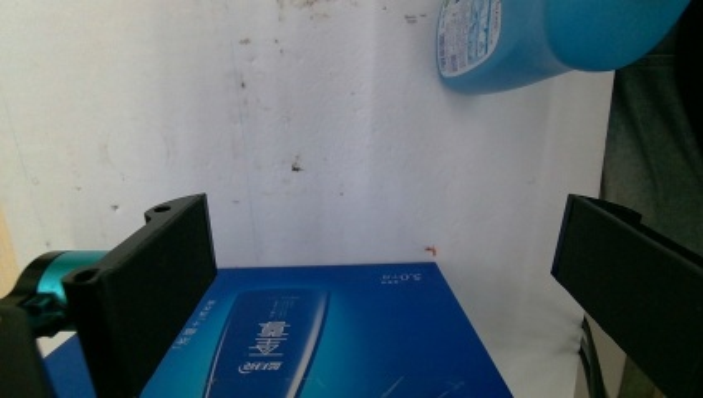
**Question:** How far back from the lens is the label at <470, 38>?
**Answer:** 20.4 cm.

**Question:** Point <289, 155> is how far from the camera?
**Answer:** 29.2 cm.

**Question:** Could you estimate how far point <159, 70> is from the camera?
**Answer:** 27.4 cm.

